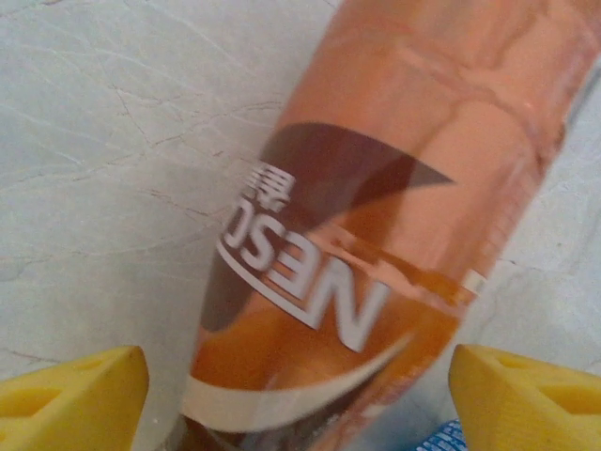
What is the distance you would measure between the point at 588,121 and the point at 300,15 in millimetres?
127

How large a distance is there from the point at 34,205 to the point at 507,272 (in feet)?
0.521

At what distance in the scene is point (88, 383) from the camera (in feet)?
0.230

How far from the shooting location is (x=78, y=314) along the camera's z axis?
98 millimetres

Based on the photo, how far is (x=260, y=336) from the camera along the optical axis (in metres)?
0.061

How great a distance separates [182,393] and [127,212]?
0.055 meters

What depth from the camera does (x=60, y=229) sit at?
0.096m

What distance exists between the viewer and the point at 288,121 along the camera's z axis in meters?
0.065

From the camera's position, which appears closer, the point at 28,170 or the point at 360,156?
the point at 360,156

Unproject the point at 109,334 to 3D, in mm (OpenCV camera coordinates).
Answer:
(-51, 30, 101)

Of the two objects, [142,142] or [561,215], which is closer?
[142,142]

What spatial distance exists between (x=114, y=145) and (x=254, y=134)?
0.039 m

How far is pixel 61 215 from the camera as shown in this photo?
0.096m

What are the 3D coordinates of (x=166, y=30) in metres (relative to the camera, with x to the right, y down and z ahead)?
(-0.036, -0.054, 0.101)

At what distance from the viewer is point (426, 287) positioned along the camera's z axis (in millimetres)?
60

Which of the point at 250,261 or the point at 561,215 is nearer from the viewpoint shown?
the point at 250,261

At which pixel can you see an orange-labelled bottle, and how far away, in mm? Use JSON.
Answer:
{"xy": [376, 207], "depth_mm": 57}

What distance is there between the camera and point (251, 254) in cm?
6.2
